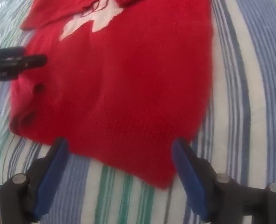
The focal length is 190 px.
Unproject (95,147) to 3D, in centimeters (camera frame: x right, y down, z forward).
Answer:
(-3.7, 3.2, 16.8)

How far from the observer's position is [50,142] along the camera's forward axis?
0.625 feet

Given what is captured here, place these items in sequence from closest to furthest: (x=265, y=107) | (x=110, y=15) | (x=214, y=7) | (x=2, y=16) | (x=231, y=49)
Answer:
(x=265, y=107)
(x=231, y=49)
(x=214, y=7)
(x=110, y=15)
(x=2, y=16)

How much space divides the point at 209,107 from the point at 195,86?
0.072ft

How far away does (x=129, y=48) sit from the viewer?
0.201 meters

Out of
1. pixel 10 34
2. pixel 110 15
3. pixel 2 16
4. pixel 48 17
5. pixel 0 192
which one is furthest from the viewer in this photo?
pixel 2 16

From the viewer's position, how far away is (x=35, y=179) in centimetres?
7.4

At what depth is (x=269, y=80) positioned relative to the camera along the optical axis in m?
0.135

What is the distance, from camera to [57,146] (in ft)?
0.331

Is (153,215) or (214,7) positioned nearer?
(153,215)

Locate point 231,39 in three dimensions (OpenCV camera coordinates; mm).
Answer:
(94, -69, 165)

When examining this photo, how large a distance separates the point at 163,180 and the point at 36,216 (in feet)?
0.325

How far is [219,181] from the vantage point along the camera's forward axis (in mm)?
78

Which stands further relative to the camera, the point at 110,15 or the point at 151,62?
the point at 110,15

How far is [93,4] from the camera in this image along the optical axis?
0.959 ft

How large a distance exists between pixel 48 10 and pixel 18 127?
300 mm

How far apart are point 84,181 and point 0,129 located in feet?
0.603

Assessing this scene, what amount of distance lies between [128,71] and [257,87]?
4.81 inches

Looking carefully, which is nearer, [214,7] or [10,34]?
[214,7]

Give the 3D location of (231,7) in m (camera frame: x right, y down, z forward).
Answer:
(0.114, -0.118, 0.181)

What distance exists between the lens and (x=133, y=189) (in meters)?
0.145

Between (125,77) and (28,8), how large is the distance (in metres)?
0.539

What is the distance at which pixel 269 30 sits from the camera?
15.0 centimetres
